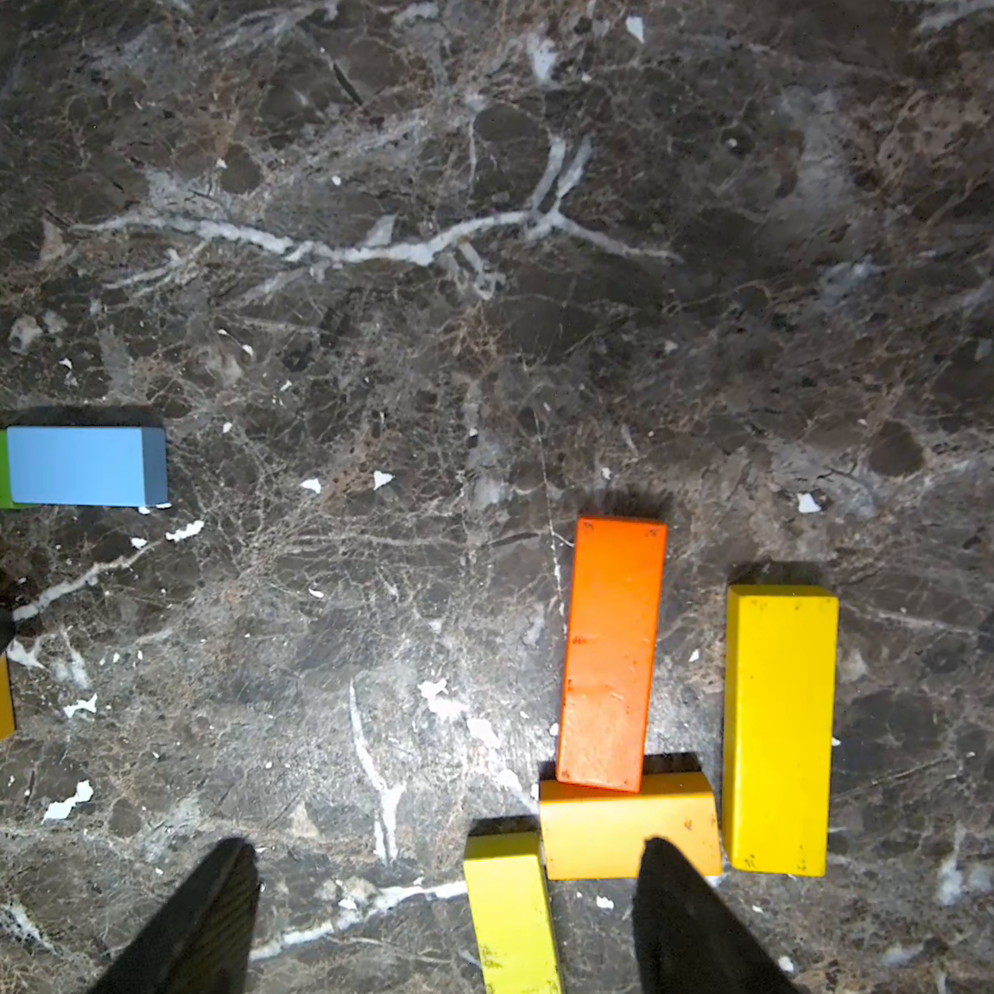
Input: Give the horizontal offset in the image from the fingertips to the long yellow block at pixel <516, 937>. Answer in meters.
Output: 0.028 m to the right
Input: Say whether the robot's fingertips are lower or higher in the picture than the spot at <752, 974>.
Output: higher
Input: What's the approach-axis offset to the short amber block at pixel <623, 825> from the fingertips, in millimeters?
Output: 77 mm
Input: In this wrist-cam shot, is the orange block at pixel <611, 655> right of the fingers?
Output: yes
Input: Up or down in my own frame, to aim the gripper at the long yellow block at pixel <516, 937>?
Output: down
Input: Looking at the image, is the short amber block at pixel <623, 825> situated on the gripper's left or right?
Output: right
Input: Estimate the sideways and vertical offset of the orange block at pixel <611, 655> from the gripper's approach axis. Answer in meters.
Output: 0.058 m to the right, 0.039 m down
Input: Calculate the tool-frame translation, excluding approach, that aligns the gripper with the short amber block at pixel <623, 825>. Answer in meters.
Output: 0.063 m to the right, 0.093 m down
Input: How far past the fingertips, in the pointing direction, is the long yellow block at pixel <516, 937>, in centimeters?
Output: 6.8 cm
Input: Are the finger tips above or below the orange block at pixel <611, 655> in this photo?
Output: below
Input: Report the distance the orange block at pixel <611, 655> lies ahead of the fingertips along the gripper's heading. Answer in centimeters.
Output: 9.8 cm
